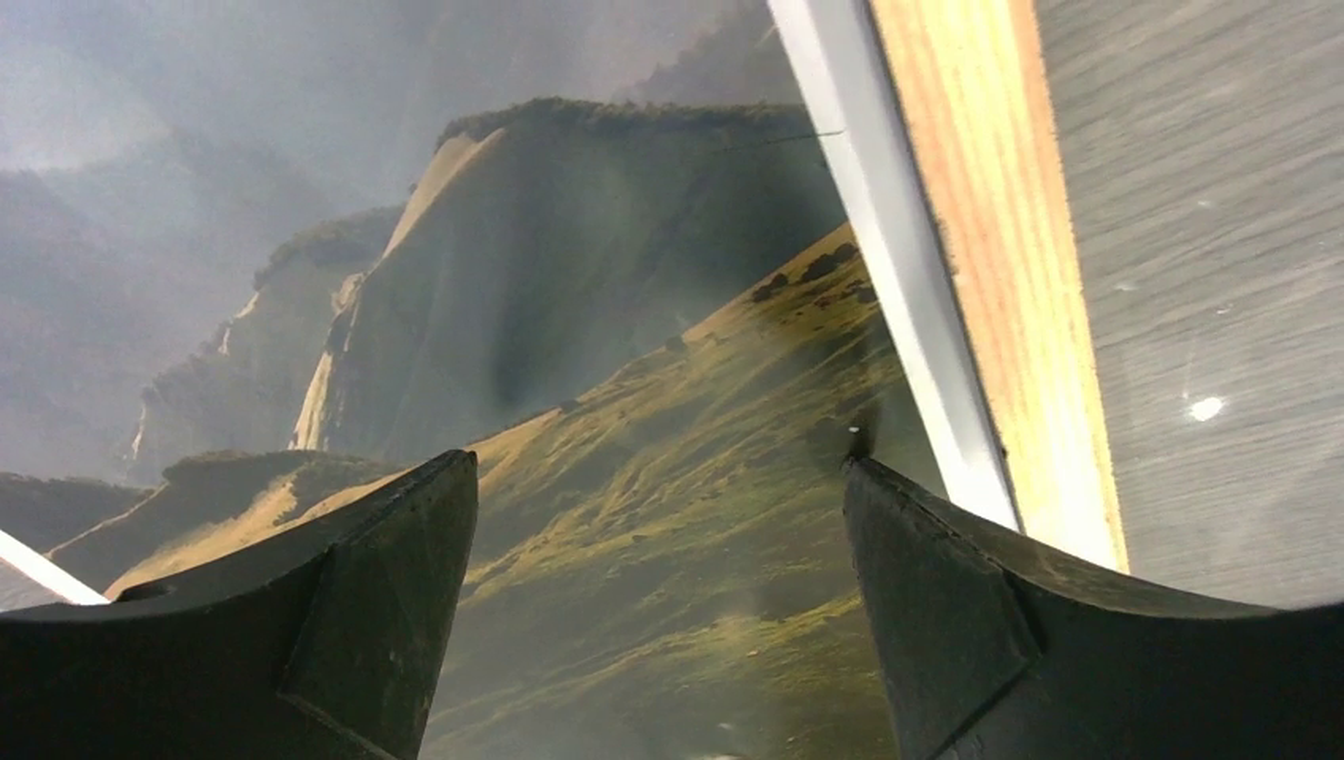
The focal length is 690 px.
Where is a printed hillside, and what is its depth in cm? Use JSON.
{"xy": [603, 317], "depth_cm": 13.7}
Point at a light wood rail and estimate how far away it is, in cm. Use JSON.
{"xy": [991, 239], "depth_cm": 9.9}
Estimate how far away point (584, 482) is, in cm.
16.9
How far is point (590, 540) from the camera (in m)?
0.183
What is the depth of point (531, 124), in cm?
11.4
